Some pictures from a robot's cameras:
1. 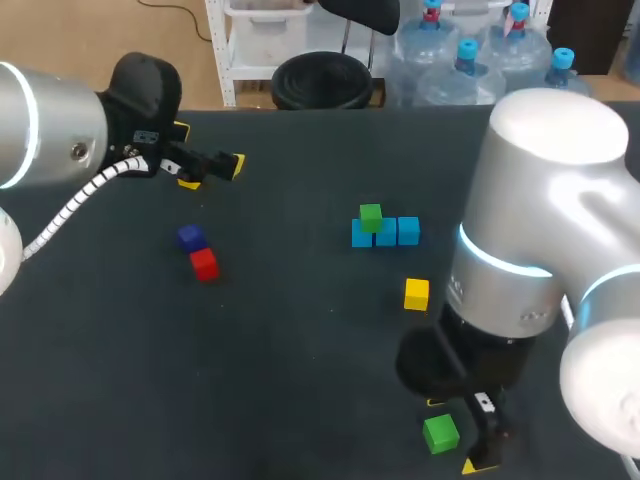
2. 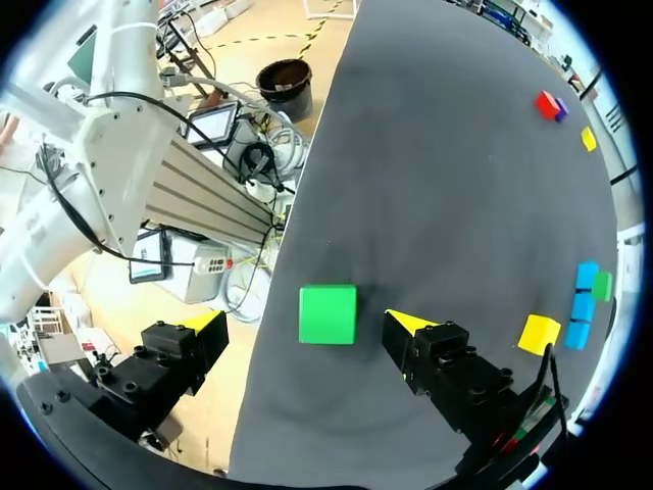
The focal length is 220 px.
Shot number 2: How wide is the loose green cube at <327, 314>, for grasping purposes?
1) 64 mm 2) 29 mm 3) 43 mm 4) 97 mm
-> 2
